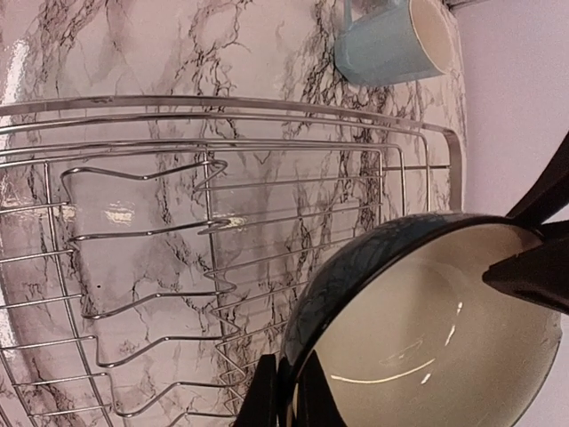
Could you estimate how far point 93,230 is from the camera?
190mm

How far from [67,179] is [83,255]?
0.180ft

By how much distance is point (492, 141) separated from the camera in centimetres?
48.2

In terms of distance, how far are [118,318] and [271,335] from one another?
0.145 metres

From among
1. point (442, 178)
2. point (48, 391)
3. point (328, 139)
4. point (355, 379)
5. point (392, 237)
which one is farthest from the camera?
point (442, 178)

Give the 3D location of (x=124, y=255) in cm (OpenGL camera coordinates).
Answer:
(-11.1, -3.2, -20.4)

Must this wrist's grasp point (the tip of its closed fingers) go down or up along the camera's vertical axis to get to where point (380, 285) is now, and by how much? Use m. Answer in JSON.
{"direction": "up", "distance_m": 0.025}

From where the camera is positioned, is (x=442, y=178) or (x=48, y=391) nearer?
(x=48, y=391)

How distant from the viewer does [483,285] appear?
10.7 cm

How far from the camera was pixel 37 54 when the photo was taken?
0.496 feet

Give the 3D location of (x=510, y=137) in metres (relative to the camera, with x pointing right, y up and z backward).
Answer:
(0.440, 0.139, -0.450)

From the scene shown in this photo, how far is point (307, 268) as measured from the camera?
0.300m

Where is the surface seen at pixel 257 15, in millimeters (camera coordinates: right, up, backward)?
(-18, 183, -246)

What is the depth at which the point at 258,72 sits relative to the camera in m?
0.253

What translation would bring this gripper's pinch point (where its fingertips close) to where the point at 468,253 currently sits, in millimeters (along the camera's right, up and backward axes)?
(70, 36, -5)

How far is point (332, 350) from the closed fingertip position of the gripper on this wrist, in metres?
0.021

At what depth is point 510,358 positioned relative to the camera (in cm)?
10.1

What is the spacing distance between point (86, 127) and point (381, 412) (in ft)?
0.790

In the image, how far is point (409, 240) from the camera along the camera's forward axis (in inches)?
2.74

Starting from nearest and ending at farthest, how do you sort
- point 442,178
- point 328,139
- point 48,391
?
point 48,391, point 328,139, point 442,178

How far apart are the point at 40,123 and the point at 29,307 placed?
5.12 inches

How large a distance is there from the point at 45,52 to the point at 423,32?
0.321 metres

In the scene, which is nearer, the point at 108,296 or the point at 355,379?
the point at 355,379

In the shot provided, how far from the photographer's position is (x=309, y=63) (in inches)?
11.16

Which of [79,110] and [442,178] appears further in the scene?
[442,178]

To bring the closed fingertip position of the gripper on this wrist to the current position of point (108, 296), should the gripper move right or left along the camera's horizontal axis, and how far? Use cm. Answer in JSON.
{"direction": "left", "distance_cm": 12.6}

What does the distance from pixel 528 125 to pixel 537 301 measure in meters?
0.537
